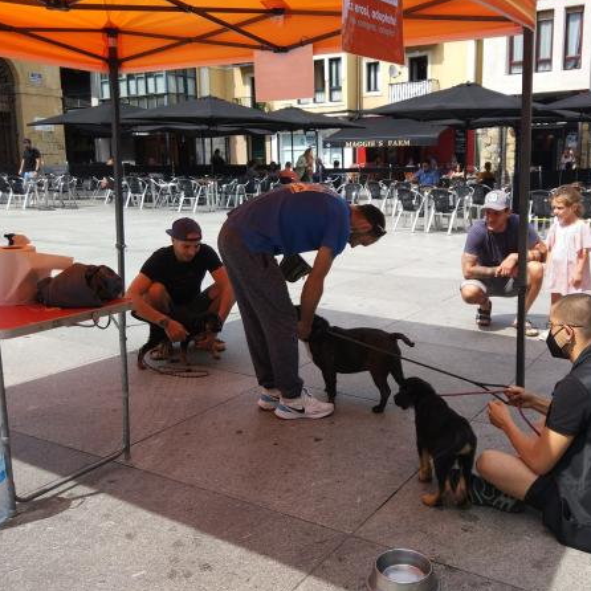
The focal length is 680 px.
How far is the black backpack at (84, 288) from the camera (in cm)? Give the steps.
Opposite edges: (36, 285), (123, 285)
True span ≈ 38.7 cm
Span in the image = 123 - 36 = 87 px
Distance = focal length × true span / span in the image = 680 × 38.7 / 87 = 302.5 cm
